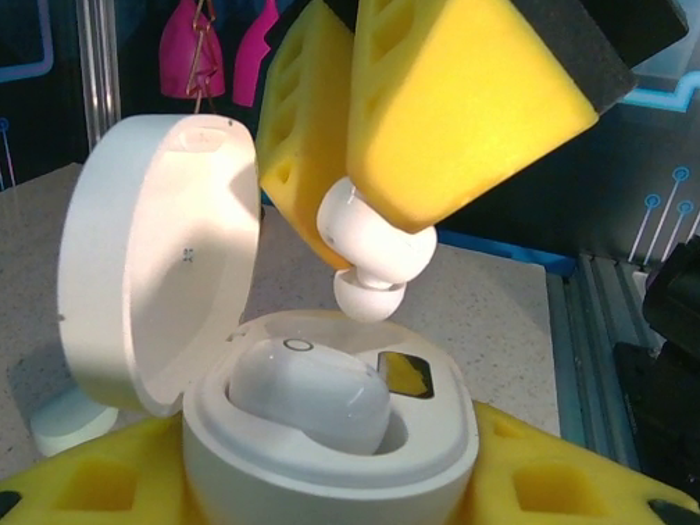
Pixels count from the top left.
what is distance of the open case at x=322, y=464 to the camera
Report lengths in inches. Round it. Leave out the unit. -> 2
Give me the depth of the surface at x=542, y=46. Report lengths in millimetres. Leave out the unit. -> 82
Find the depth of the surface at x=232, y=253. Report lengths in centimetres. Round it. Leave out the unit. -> 10
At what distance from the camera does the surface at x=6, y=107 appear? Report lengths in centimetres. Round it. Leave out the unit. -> 67
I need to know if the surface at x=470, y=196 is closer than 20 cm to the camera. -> yes
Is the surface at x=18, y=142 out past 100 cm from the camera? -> no
